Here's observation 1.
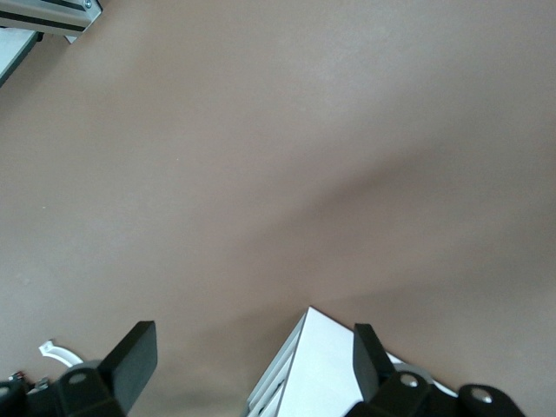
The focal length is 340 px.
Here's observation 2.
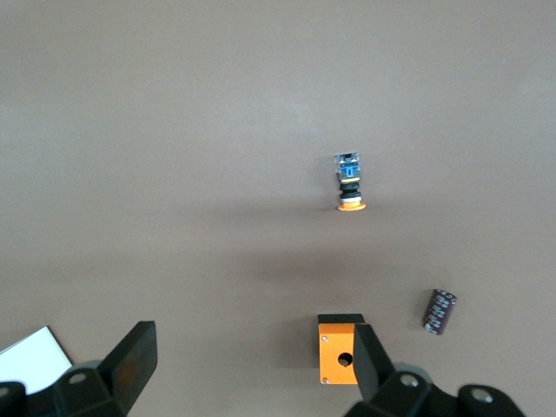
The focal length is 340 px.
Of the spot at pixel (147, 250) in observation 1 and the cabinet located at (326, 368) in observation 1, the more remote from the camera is the spot at pixel (147, 250) in observation 1.
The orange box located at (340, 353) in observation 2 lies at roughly 47.2 cm from the camera.
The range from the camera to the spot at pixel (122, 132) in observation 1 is 55.4 cm.
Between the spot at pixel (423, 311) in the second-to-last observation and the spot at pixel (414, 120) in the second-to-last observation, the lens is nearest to the spot at pixel (414, 120) in the second-to-last observation.
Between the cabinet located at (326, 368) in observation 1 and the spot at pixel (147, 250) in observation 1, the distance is 38.2 cm.
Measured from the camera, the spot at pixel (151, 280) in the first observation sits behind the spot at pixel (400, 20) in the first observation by 25.2 cm.
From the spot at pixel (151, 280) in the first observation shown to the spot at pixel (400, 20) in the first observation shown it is 59.7 cm.
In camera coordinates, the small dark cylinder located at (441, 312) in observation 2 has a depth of 49.0 cm.
